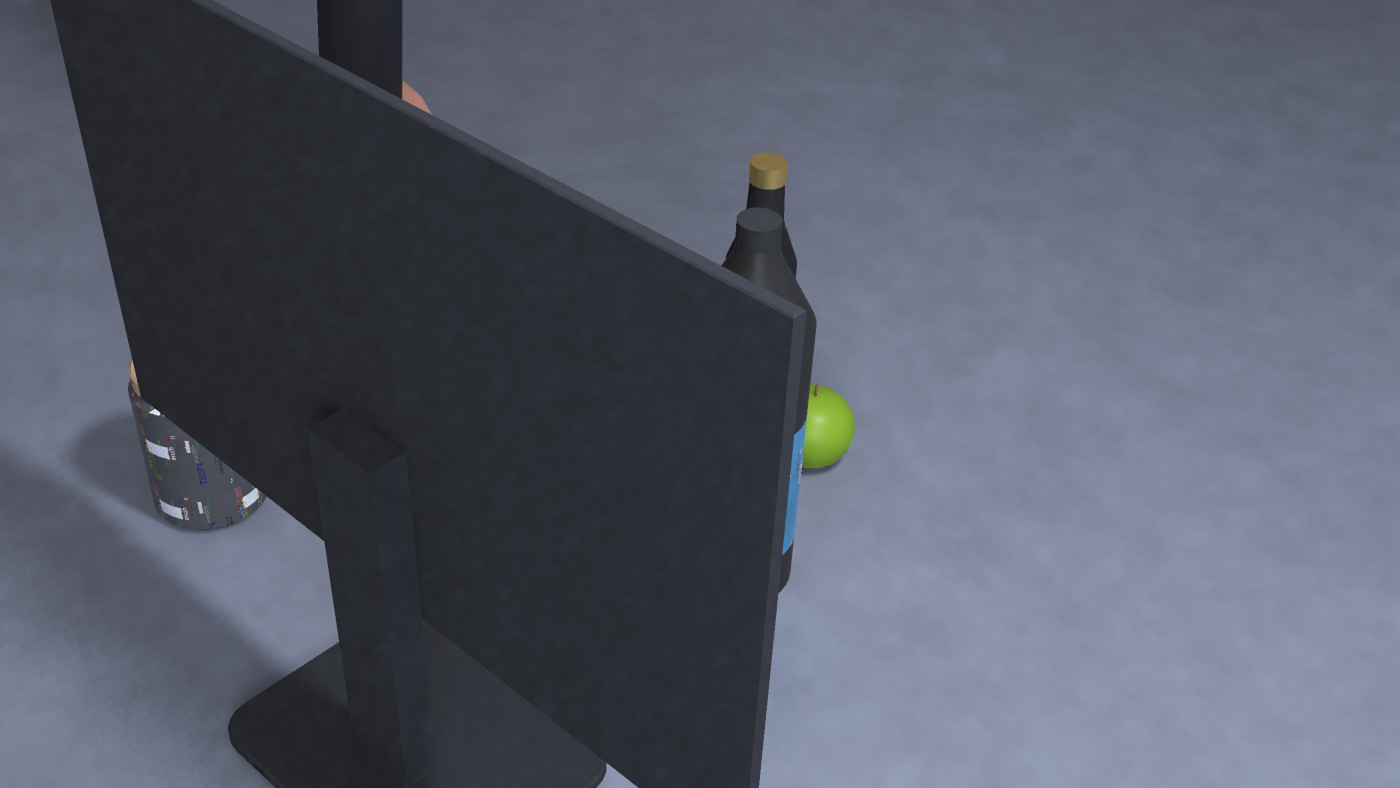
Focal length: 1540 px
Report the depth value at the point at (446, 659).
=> about 108.8 centimeters
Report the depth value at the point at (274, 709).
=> about 104.6 centimeters
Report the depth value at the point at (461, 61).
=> about 186.7 centimeters
